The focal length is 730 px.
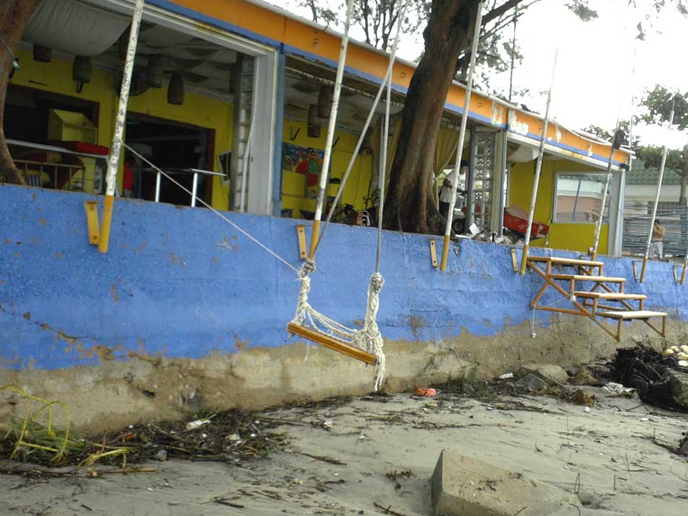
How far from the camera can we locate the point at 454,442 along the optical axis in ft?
16.3

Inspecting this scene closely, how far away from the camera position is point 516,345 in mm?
8321

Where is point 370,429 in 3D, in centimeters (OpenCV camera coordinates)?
(19, 120, 509)

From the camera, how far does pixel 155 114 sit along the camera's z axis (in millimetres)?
10417

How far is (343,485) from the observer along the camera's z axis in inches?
156

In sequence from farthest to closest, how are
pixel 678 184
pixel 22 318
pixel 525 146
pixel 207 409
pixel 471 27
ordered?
pixel 678 184 → pixel 525 146 → pixel 471 27 → pixel 207 409 → pixel 22 318

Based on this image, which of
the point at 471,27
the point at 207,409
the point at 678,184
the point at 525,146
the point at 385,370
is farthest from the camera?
the point at 678,184

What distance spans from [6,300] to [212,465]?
1.49m

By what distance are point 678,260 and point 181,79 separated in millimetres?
12705

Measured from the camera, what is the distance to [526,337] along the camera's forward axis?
851cm

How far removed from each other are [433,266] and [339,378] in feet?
5.84

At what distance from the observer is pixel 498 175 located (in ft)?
38.9

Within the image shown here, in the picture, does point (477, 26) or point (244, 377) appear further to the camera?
point (477, 26)

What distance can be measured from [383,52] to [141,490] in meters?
7.01

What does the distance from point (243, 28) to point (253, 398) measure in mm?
4144

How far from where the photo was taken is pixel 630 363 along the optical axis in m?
8.23

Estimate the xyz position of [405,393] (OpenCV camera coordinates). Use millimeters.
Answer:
(570, 1240, 6683)

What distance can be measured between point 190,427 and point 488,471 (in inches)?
77.4

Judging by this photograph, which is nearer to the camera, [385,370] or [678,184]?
[385,370]

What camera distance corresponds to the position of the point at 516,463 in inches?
182

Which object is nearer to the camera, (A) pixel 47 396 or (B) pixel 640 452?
(A) pixel 47 396

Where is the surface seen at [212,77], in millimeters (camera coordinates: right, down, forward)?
(-1822, -2510, 10191)

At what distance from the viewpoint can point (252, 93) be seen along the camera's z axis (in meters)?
8.02
